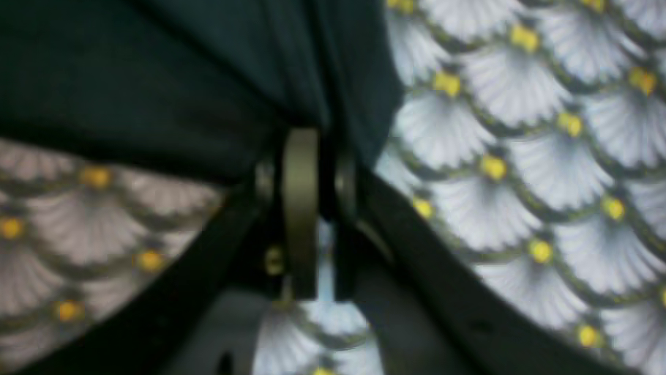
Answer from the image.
[request] quick check: the spot at pixel [1, 125] or the spot at pixel [637, 265] closer to cam?
[reply] spot at pixel [1, 125]
[request] Is distance camera to the spot at pixel [211, 255] smaller than 3 cm?
[reply] no
[request] distance from the spot at pixel [1, 125] to the spot at pixel [211, 255] (centimetres)? Round it. Number only.
[reply] 8
[request] The spot at pixel [258, 39] is how far from the camera (centimetres)? Round it. Number only.
[reply] 11
[request] What depth would a depth sensor at the camera report for the spot at pixel [235, 22] (centimetres)? Round it. Number only.
[reply] 11
[request] From this vantage point, how far off is the spot at pixel [562, 272] (centimetres)? Round it. Number only.
[reply] 13
[request] distance camera the spot at pixel [441, 169]
(Unit: centimetres) Round it. Number only.
[reply] 13
